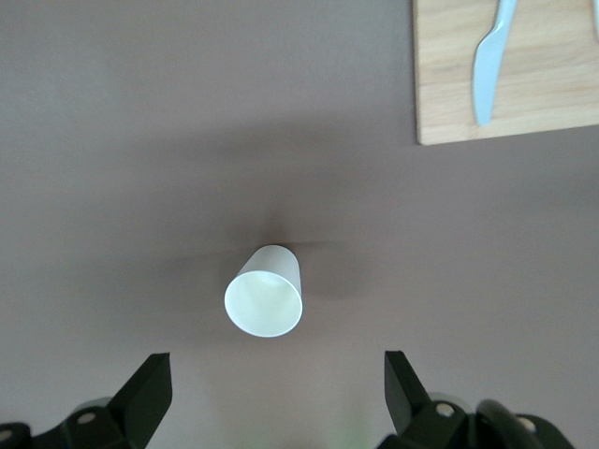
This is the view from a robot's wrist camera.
**Question:** Tell me the distance from the viewpoint to pixel (562, 304).
**Answer:** About 0.416 meters

**Question:** Hey, which is nearer the camera, pixel (289, 175) or pixel (235, 348)?
**Answer:** Pixel (289, 175)

**Question:** Estimate how far from the lens pixel (51, 424) is.
**Answer:** About 0.549 meters

**Question:** Pixel (223, 146) is how far from the camera?
**Answer:** About 0.376 meters

